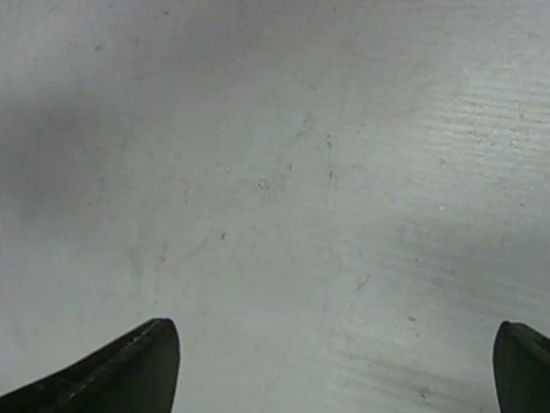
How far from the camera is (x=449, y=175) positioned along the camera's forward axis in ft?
0.646

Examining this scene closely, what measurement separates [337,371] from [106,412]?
123mm

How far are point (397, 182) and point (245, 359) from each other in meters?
0.089

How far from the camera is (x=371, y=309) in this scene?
0.690 ft

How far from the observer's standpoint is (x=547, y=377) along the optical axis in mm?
103

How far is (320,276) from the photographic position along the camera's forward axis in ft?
0.731

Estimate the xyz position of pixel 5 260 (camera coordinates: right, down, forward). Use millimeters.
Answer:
(-133, 27, 331)

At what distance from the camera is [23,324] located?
0.320 metres

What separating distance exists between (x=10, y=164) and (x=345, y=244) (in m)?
0.195

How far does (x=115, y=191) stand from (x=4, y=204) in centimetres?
8.2

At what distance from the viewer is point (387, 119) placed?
21.1cm

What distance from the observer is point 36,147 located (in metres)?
0.320

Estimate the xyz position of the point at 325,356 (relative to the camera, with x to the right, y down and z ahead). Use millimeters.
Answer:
(18, 52, 220)

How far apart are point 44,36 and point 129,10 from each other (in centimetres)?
5.8

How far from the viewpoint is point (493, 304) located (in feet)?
0.611

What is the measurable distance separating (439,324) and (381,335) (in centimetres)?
2.1

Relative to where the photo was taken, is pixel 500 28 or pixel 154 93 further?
pixel 154 93

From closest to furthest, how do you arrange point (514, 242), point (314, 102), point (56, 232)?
1. point (514, 242)
2. point (314, 102)
3. point (56, 232)

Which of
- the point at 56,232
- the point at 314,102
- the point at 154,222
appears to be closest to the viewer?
the point at 314,102

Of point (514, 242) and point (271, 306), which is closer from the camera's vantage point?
point (514, 242)

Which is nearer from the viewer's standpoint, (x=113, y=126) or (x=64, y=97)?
(x=113, y=126)

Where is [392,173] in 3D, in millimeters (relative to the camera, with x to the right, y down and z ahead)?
(39, -11, 209)

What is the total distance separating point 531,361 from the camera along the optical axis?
0.372ft
